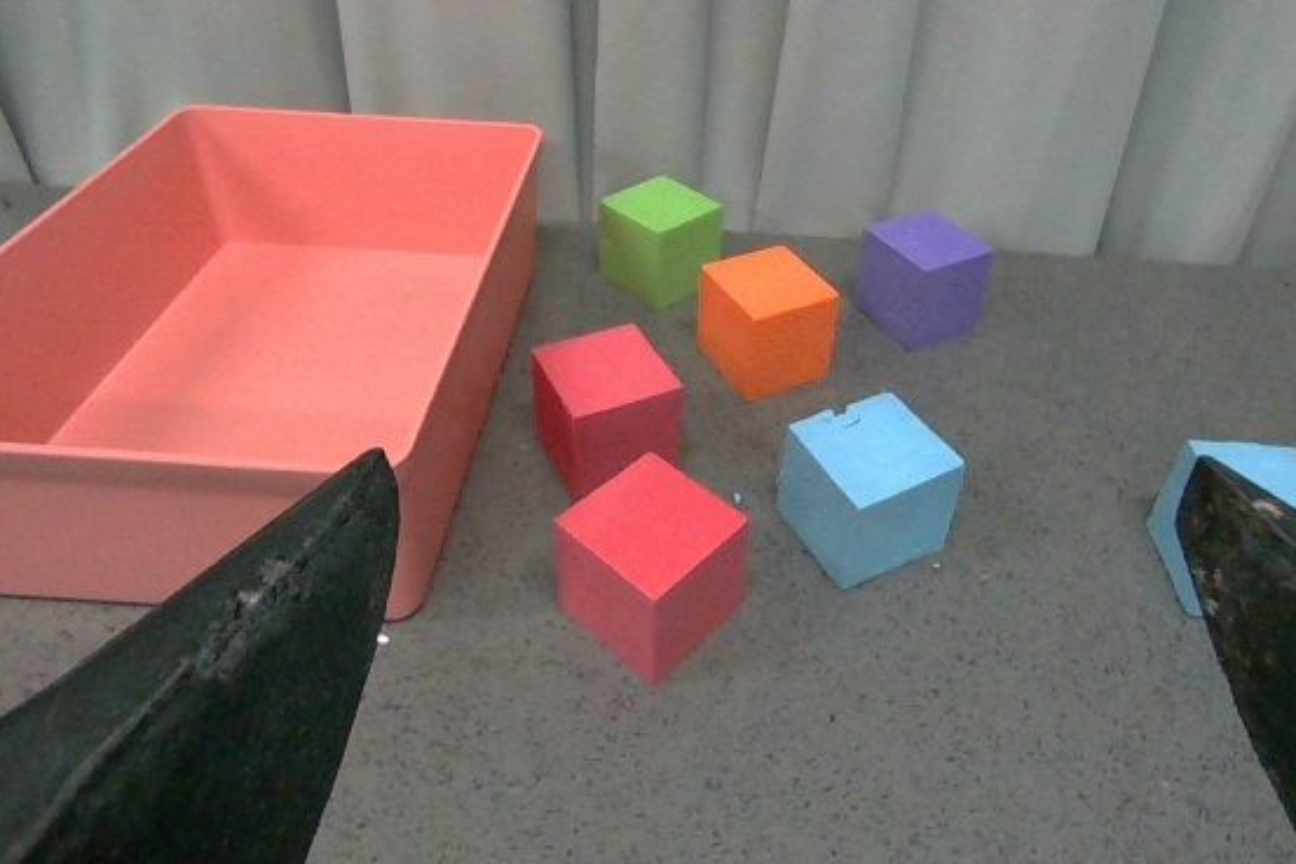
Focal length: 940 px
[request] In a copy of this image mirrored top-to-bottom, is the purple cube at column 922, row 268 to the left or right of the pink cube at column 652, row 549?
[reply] Right
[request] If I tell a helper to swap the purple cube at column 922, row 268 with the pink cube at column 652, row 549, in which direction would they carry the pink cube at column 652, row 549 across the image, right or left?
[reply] Right
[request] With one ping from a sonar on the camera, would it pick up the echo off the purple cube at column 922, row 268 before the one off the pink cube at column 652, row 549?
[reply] No
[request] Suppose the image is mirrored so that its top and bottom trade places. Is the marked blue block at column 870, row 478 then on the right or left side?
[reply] Right
